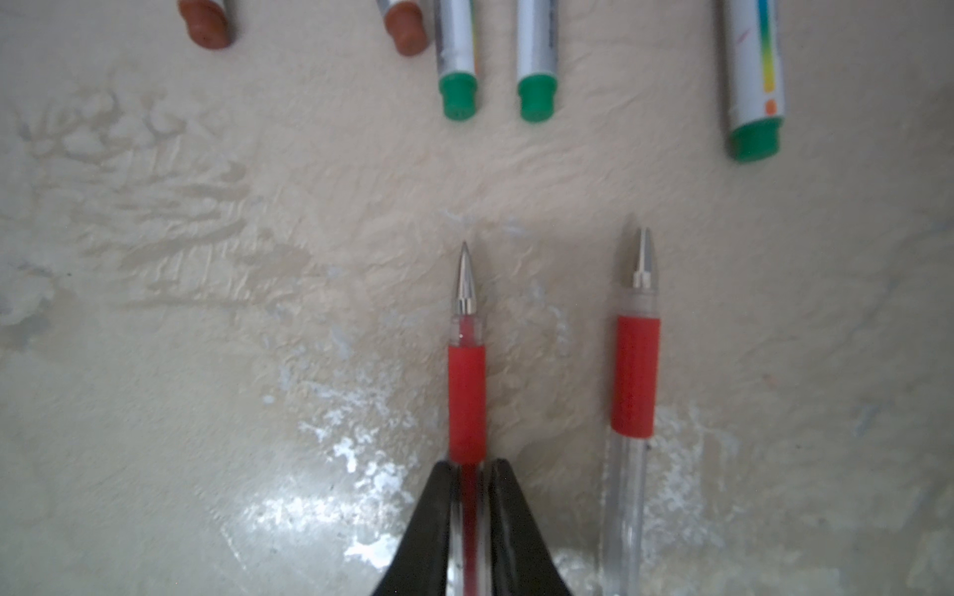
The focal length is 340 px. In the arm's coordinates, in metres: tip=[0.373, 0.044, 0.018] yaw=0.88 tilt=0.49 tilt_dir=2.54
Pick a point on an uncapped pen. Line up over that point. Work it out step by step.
Uncapped pen: pixel (468, 402)
Spot straight below the gripper: (473, 486)
Offset right in the picture ≈ -0.001 m
Offset up in the picture ≈ 0.024 m
Picture right, in the arm's axes = (cos(yaw), sin(yaw)) = (cos(0.88), sin(0.88)) = (0.637, 0.771)
Picture up, in the arm's axes = (-sin(yaw), cos(yaw)) = (-0.771, 0.637)
Move = offset right * picture right + offset up * picture up = -0.001 * (0.637, 0.771) + 0.024 * (-0.771, 0.637) = (-0.019, 0.015) m
New position = tip + move = (0.373, 0.044) + (-0.019, 0.015) = (0.354, 0.059) m
Length of the move = sqrt((-0.019)^2 + 0.015^2) = 0.024 m
Already lined up (within 0.02 m)? 0.024 >= 0.02, so no
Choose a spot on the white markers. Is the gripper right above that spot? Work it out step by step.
White markers: pixel (457, 52)
Spot straight below the gripper: (473, 486)
Offset right in the picture ≈ -0.004 m
Offset up in the picture ≈ 0.108 m
Picture right, in the arm's axes = (cos(yaw), sin(yaw)) = (cos(0.88), sin(0.88)) = (0.637, 0.771)
Picture up, in the arm's axes = (-sin(yaw), cos(yaw)) = (-0.771, 0.637)
Move = offset right * picture right + offset up * picture up = -0.004 * (0.637, 0.771) + 0.108 * (-0.771, 0.637) = (-0.086, 0.066) m
New position = tip + move = (0.373, 0.044) + (-0.086, 0.066) = (0.287, 0.110) m
Length of the move = sqrt((-0.086)^2 + 0.066^2) = 0.108 m
Lined up (within 0.02 m)? 0.108 >= 0.02, so no
